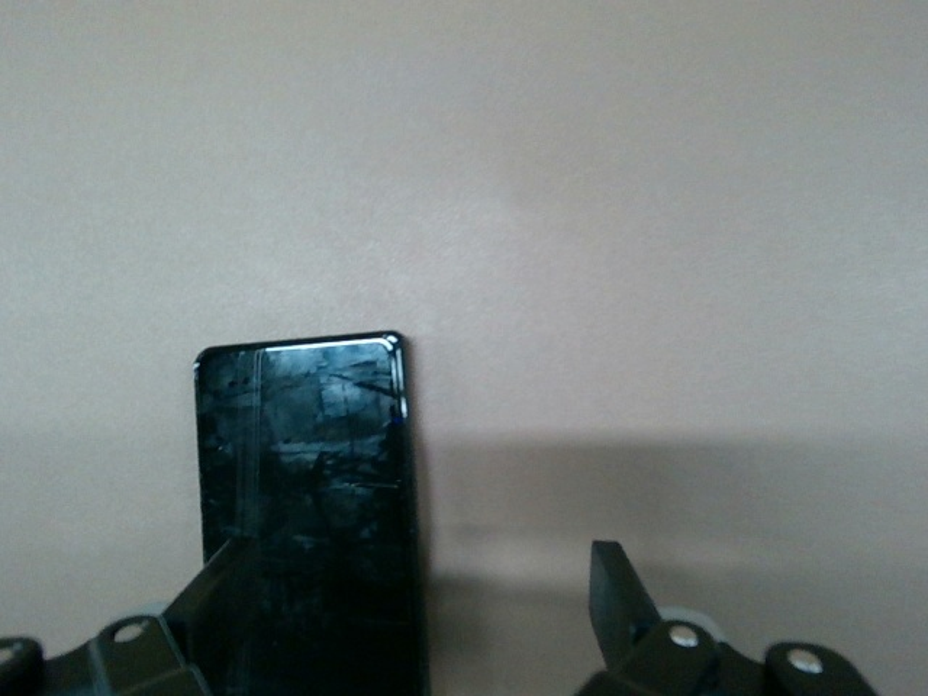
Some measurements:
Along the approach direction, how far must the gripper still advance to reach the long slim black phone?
24 mm
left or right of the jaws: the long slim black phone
Left
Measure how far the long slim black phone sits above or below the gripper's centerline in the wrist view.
Up by 17 mm
